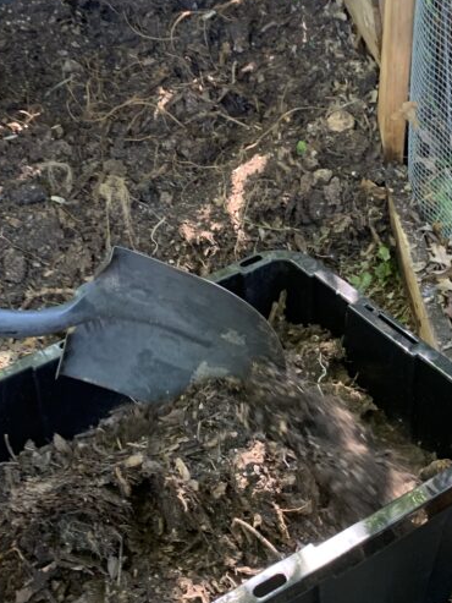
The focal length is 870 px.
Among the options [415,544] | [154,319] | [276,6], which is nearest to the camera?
[415,544]

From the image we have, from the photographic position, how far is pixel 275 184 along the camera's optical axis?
2.85m

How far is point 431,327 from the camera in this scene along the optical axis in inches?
97.6

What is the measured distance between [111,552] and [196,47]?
1995 mm

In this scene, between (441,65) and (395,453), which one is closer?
(395,453)

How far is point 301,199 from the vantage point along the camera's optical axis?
283 centimetres

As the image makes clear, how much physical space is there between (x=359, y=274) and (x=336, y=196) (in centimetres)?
26

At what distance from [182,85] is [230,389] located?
1441 mm

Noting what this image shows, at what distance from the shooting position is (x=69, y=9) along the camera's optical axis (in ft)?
11.3

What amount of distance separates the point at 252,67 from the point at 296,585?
206cm

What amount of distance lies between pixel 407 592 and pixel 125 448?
0.71 metres

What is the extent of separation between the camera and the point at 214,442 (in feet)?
6.72

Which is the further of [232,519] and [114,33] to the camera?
[114,33]

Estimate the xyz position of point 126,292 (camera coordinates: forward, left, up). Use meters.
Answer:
(2.14, 0.24, 0.02)

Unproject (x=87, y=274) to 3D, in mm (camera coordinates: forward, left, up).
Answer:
(2783, 441, 88)

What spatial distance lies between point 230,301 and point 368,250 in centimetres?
82

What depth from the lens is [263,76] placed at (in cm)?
314

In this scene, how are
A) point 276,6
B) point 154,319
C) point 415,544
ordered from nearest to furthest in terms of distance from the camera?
point 415,544, point 154,319, point 276,6

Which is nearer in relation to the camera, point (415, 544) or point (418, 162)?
point (415, 544)

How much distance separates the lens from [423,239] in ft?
8.77

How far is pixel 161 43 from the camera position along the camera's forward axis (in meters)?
3.31

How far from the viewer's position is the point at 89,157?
9.98 ft

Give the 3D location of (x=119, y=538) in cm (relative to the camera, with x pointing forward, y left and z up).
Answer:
(200, 24, -52)
